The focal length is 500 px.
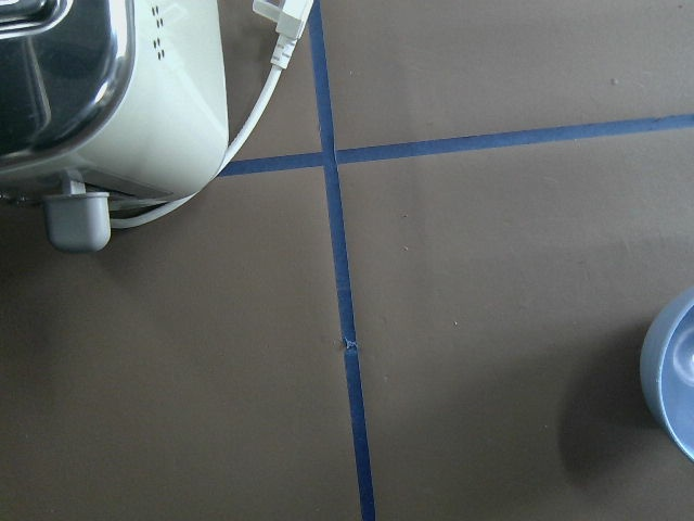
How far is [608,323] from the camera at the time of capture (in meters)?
0.36

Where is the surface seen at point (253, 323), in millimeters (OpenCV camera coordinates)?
(-67, 43, 357)

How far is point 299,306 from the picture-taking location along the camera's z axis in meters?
0.36

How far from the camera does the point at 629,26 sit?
35.4 cm

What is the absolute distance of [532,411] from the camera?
35.9 centimetres

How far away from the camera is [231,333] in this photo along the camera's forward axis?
0.36m

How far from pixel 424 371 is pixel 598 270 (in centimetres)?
14.2

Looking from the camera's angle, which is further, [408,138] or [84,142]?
[408,138]

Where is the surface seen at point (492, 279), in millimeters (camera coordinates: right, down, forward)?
(103, 11, 357)

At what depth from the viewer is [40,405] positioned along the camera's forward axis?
14.03 inches

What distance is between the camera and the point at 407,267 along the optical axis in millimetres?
357

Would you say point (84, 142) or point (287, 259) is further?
point (287, 259)

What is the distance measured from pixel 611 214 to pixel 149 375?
34.6cm

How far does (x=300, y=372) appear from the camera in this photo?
1.174 ft

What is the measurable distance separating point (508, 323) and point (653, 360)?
0.09 m

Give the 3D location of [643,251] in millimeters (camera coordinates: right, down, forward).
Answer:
(210, -9, 358)

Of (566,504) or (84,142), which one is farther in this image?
(566,504)

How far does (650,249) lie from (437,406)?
18.8 centimetres

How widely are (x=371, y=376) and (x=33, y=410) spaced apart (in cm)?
24.1

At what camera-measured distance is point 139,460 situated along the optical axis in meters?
0.36

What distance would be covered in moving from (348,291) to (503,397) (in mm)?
134
